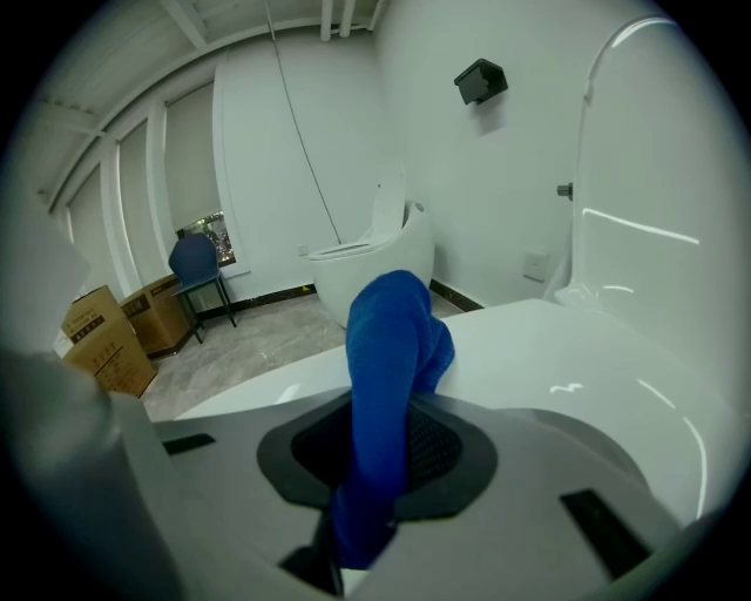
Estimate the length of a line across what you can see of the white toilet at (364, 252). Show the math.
Physical span ≈ 61.8 cm
Edge pixels: (314, 278), (428, 221)
Span in pixels = sqrt((428 - 314)^2 + (278 - 221)^2) = 127 px
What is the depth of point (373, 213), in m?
1.016
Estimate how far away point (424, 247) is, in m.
0.826
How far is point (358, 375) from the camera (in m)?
0.089
